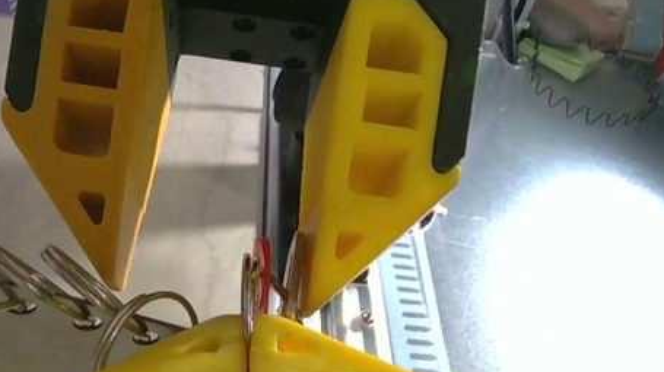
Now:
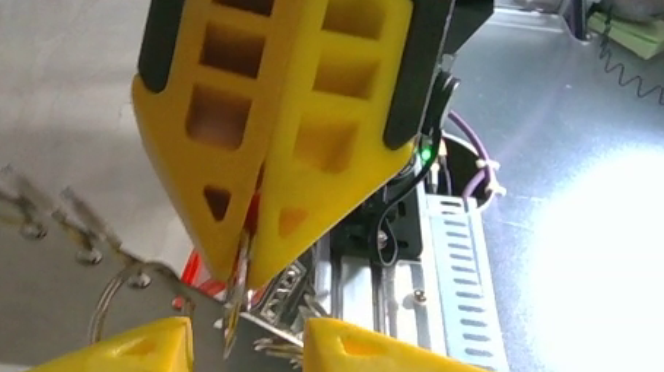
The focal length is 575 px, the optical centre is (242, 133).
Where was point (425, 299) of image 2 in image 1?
[372, 321]
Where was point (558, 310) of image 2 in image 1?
[499, 325]
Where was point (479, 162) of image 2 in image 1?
hidden
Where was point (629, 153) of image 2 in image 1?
[561, 171]
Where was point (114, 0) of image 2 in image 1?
hidden
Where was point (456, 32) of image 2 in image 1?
moved
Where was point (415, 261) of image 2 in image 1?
[361, 284]
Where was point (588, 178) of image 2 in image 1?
[524, 196]
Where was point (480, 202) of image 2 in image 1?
[423, 223]
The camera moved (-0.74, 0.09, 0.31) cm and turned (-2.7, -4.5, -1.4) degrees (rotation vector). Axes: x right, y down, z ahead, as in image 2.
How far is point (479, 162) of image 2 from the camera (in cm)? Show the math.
Match in image 1: hidden, so can't triangulate
Depth ≈ 50.7 cm
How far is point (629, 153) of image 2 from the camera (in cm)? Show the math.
Match in image 1: (561, 171)
Lens distortion: small
Without the rotation = (561, 171) rotated by (2.7, 4.5, 1.4) degrees = (621, 154)
Parallax in x = 621 - 629 = -8 px, too small to triangulate
Depth ≈ 53.0 cm
